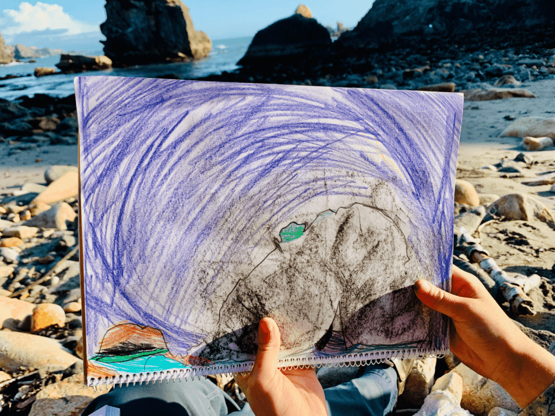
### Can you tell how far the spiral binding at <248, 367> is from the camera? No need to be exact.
Approximately 16 in.

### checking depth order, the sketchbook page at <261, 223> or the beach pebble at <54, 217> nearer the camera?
The sketchbook page.

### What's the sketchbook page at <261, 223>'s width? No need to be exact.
Approximately 14 in.

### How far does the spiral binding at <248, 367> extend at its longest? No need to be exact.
Approximately 14 in.

